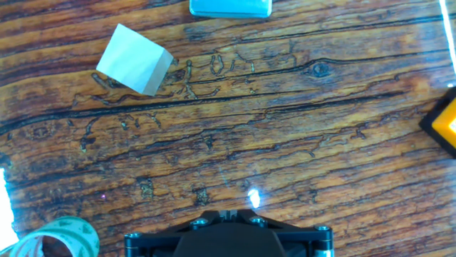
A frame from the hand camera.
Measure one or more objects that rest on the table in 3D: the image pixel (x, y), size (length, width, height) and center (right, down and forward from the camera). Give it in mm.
white cube: [132, 60], [66, 59, 60], [-109, -80, 405] mm

